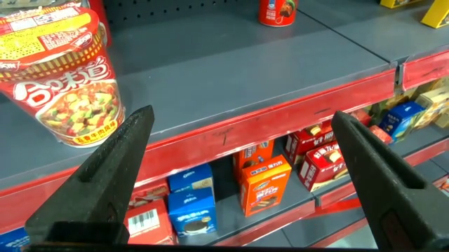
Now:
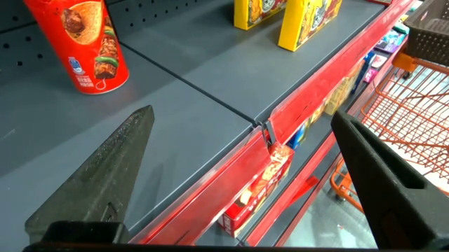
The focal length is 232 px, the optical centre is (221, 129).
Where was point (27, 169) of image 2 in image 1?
[236, 52]
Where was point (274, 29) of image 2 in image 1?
[419, 11]
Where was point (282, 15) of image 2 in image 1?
[431, 1]
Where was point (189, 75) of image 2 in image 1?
[338, 28]
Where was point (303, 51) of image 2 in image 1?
[445, 30]
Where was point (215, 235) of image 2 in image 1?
[294, 183]
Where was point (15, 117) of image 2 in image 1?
[223, 28]
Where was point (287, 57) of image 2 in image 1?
[428, 31]
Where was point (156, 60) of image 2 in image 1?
[313, 15]
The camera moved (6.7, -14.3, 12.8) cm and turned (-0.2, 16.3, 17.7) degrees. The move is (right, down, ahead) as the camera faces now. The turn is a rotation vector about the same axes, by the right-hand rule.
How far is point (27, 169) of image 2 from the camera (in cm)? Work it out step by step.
Match in image 1: (236, 52)
Lens distortion: small
Without the rotation = (236, 52) rotated by (0.2, -16.3, -17.7) degrees = (145, 58)
Disparity in x = 145 - 27 = 118 px
Pixels from centre = 145 - 221 = -76 px
Depth = (focal length · move right - pixels from centre · move ahead) / disparity = (232 · 6.7 - (-76) · 12.8) / 118 = (1554.4 - (-972.8)) / 118 = 2527.2 / 118 = 21.4 cm
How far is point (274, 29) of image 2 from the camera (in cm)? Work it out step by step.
Match in image 1: (419, 11)
Lens distortion: small
Without the rotation = (419, 11) rotated by (0.2, -16.3, -17.7) degrees = (290, -10)
Disparity in y = -10 - 29 = -39 px
Pixels from centre = -10 - 129 = -139 px
Depth = (focal length · move down - pixels from centre · move ahead) / disparity = (232 · (-14.3) - (-139) · 12.8) / (-39) = (-3317.6 - (-1779.2)) / (-39) = -1538.4 / (-39) = 39.4 cm
